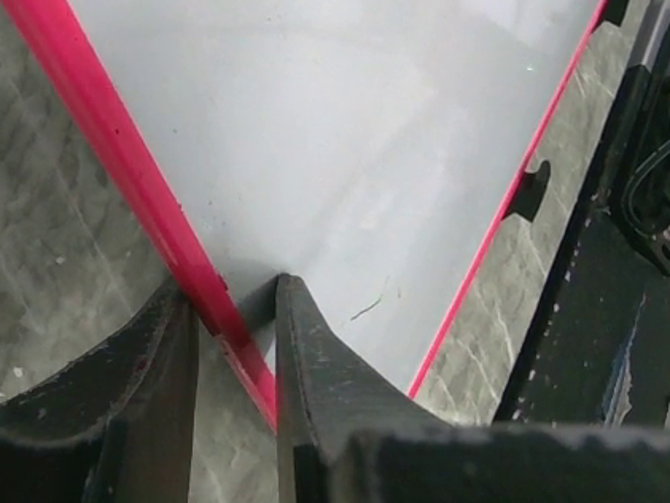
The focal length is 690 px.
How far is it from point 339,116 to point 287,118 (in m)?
0.022

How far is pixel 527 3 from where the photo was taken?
0.268 metres

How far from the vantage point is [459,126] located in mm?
236

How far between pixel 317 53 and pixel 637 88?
350 mm

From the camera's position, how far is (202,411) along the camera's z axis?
0.240 m

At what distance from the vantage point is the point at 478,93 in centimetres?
24.4

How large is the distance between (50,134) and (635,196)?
0.335 m

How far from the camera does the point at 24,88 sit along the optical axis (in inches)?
8.24

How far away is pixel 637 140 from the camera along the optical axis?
0.431m

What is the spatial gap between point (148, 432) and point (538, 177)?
327 millimetres

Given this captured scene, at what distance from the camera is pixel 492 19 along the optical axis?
242 millimetres

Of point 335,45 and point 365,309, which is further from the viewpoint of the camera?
point 365,309

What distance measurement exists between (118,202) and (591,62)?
0.315 meters

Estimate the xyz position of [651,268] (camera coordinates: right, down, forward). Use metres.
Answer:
(0.188, 0.009, 0.431)

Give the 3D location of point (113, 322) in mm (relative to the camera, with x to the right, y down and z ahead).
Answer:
(-73, 23, 222)

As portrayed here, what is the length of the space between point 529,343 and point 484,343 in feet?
0.132

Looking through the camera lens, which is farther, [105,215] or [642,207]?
[642,207]

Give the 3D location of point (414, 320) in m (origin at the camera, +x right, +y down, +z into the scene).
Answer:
(0.026, 0.023, 0.240)

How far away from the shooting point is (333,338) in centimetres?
10.4

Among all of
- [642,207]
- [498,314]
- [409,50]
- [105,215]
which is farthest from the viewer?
[642,207]

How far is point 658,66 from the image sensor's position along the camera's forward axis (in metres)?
0.465

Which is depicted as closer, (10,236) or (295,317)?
(295,317)

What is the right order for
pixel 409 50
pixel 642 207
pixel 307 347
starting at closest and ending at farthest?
1. pixel 307 347
2. pixel 409 50
3. pixel 642 207
